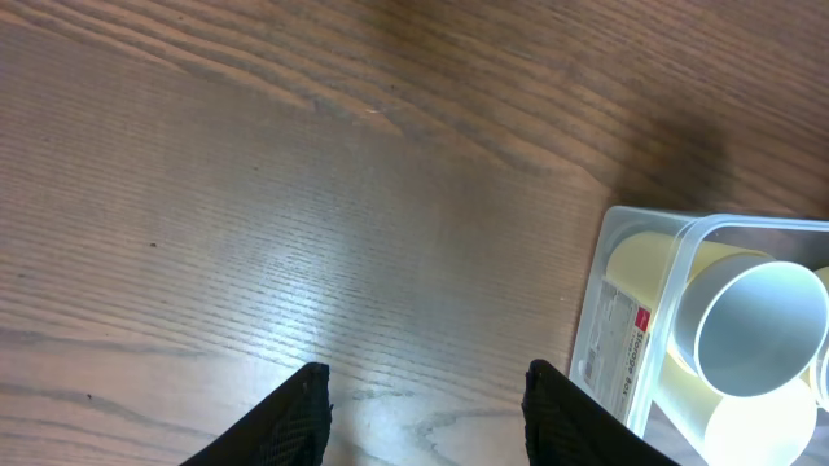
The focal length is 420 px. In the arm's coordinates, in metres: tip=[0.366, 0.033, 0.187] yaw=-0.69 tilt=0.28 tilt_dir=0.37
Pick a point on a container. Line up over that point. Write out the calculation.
Container: at (626, 322)
Spot straight below the gripper: (376, 221)
Gap right in the image: about 0.147 m
Gap up in the image: about -0.052 m
Image right, in the arm's axes = (cos(yaw), sin(yaw)) = (cos(-0.69), sin(-0.69)) = (0.771, -0.637)
Image up, in the arm's axes = (-sin(yaw), cos(yaw)) = (0.637, 0.771)
Move = gap right * image right + gap up * image up = 0.147 * (0.771, -0.637) + (-0.052) * (0.637, 0.771) = (0.080, -0.134) m
Goal = tip + move = (0.366, 0.033) + (0.080, -0.134) = (0.446, -0.101) m
Length of the move = sqrt(0.080^2 + (-0.134)^2) = 0.156 m
Lined up before moving (within 0.02 m)? 0.156 >= 0.02, so no
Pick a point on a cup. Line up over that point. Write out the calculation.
Cup: at (753, 312)
Spot straight below the gripper: (376, 221)
Gap right in the image: about 0.207 m
Gap up in the image: about -0.039 m
Image right, in the arm's axes = (cos(yaw), sin(yaw)) = (cos(-0.69), sin(-0.69)) = (0.771, -0.637)
Image up, in the arm's axes = (-sin(yaw), cos(yaw)) = (0.637, 0.771)
Move = gap right * image right + gap up * image up = 0.207 * (0.771, -0.637) + (-0.039) * (0.637, 0.771) = (0.135, -0.162) m
Goal = tip + move = (0.366, 0.033) + (0.135, -0.162) = (0.501, -0.129) m
Length of the move = sqrt(0.135^2 + (-0.162)^2) = 0.211 m
Lined up before moving (within 0.02 m)? 0.211 >= 0.02, so no
